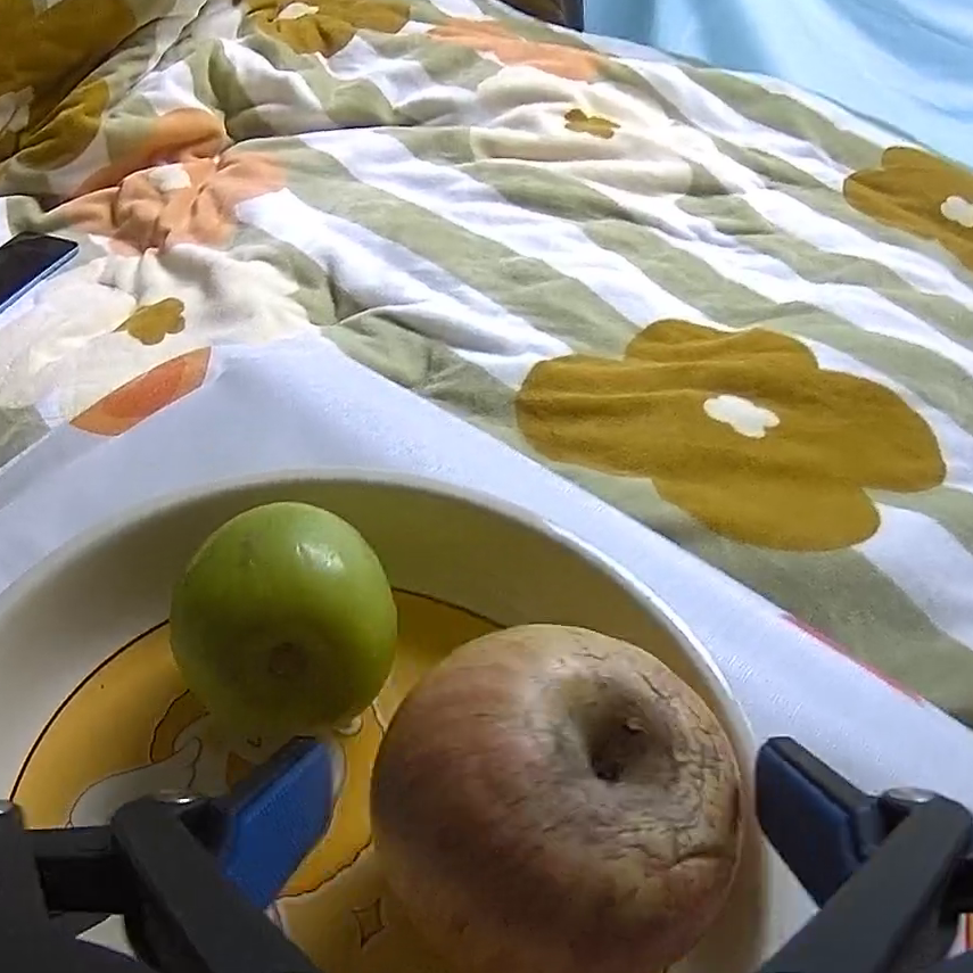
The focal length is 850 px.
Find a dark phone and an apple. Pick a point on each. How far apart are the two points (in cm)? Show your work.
Dark phone: at (27, 258), depth: about 63.3 cm
Apple: at (553, 783), depth: about 13.7 cm
Offset across the image: about 55.1 cm
Depth offset = 63.3 - 13.7 = 49.6 cm
Distance = sqrt(offset across the image^2 + depth offset^2) = sqrt(55.1^2 + 49.6^2) = 74.1 cm
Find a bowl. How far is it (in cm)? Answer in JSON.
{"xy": [59, 706], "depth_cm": 19.1}
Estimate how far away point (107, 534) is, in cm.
19.7
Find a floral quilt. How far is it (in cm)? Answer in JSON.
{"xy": [824, 356], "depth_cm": 63.0}
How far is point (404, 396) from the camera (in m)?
0.307
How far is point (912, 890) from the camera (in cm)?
7.2
